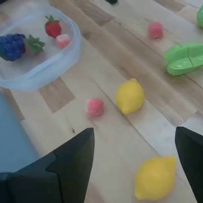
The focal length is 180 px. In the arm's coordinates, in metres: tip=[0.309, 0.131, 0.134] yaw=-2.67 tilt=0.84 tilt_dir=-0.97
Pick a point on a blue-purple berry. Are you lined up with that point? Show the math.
Blue-purple berry: at (10, 46)
Where the gripper would land, going straight down: (142, 164)
Error right in the image: about -0.230 m
Error up in the image: about 0.215 m
Image right, in the arm's axes = (cos(yaw), sin(yaw)) = (cos(-2.67), sin(-2.67)) = (-0.891, -0.454)
Image up, in the arm's axes = (-sin(yaw), cos(yaw)) = (0.454, -0.891)
Move = error right * image right + error up * image up = -0.230 * (-0.891, -0.454) + 0.215 * (0.454, -0.891) = (0.303, -0.087) m
Goal = tip + move = (0.309, 0.131) + (0.303, -0.087) = (0.612, 0.044) m
Distance to move = sqrt(0.303^2 + (-0.087)^2) = 0.315 m
Lined up (within 0.02 m)? 0.315 >= 0.02, so no
